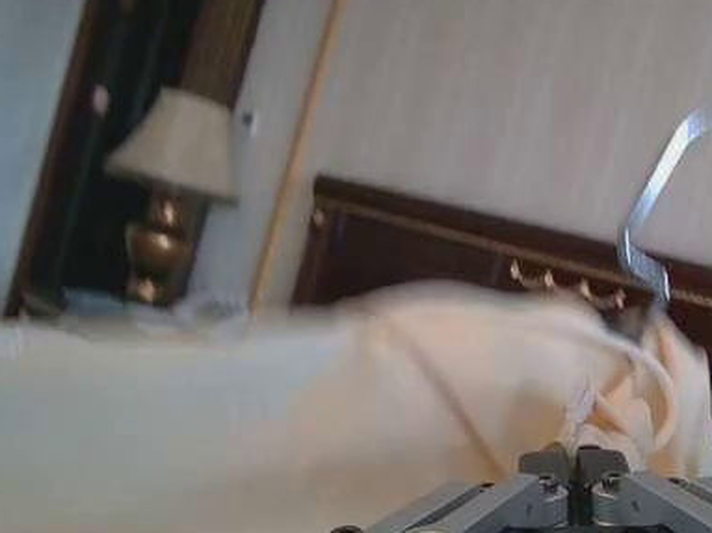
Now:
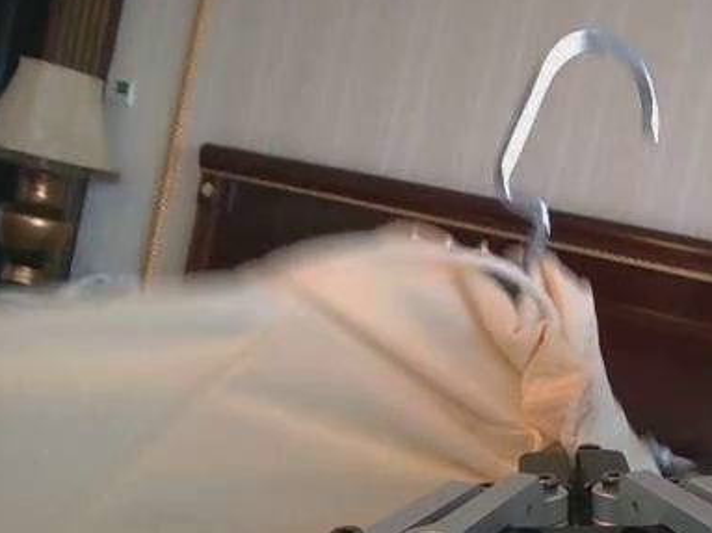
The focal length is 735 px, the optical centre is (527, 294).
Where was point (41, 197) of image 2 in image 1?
[168, 219]
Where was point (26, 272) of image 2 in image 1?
[149, 288]
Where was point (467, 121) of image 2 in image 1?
[574, 161]
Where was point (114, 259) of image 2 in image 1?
[227, 280]
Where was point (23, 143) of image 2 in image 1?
[157, 168]
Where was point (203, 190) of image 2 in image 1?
[315, 219]
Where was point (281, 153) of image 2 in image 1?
[391, 185]
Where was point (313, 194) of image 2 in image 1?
[419, 226]
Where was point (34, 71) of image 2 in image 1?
[172, 101]
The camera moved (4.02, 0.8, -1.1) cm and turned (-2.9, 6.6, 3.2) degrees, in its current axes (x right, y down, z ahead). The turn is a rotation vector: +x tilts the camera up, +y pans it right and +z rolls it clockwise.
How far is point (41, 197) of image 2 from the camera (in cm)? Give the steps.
Same point in image 1: (168, 219)
Lens distortion: small
With the camera's turn undone = (168, 219) rotated by (2.9, -6.6, -3.2) degrees = (49, 199)
Parallax in x = 49 - 41 = 8 px, too small to triangulate
Estimated depth ≈ 235.0 cm
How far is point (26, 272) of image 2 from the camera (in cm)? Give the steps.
Same point in image 1: (149, 288)
Lens distortion: small
With the camera's turn undone = (149, 288) rotated by (2.9, -6.6, -3.2) degrees = (33, 274)
Parallax in x = 33 - 26 = 7 px, too small to triangulate
Estimated depth ≈ 235.6 cm
